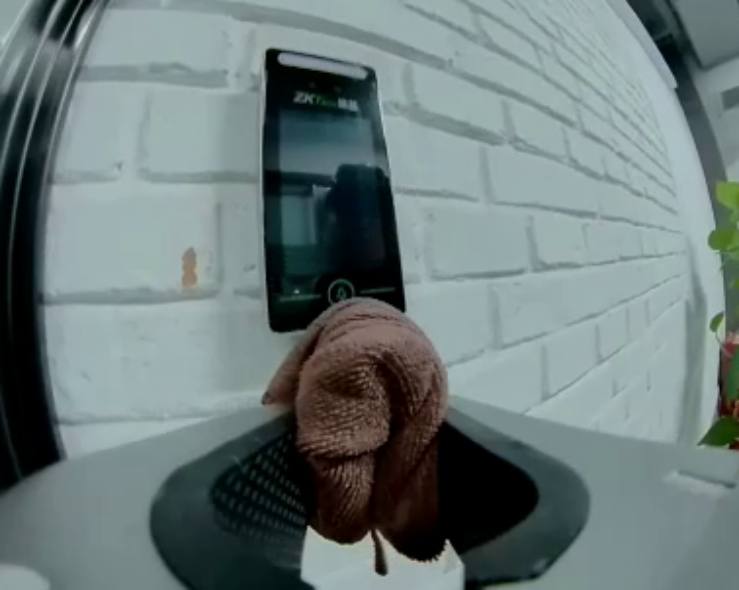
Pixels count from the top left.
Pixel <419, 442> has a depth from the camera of 9 cm.
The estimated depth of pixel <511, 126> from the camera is 25 cm.
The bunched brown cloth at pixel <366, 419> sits 9 cm from the camera.
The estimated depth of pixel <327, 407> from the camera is 9 cm.
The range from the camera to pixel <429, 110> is 21 cm.
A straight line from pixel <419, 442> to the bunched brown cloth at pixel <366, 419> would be 2 cm long.
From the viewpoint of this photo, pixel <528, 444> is 7 cm away.
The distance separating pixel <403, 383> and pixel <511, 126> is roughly 29 cm.
